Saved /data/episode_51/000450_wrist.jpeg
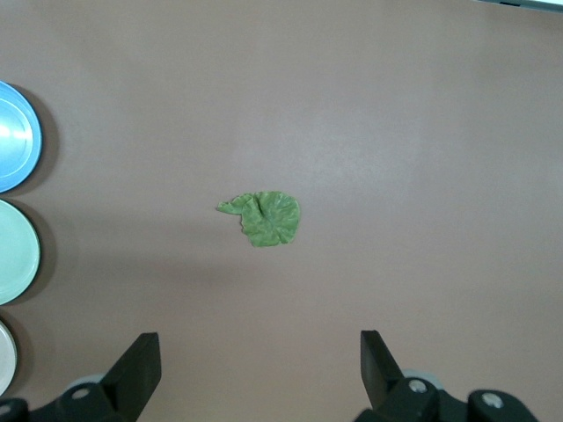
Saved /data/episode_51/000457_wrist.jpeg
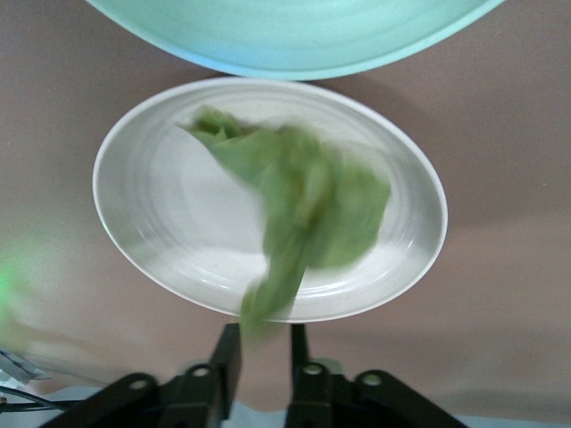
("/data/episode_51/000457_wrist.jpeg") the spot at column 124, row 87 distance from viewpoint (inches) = 6.7
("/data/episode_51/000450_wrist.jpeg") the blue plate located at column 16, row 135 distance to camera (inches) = 23.0
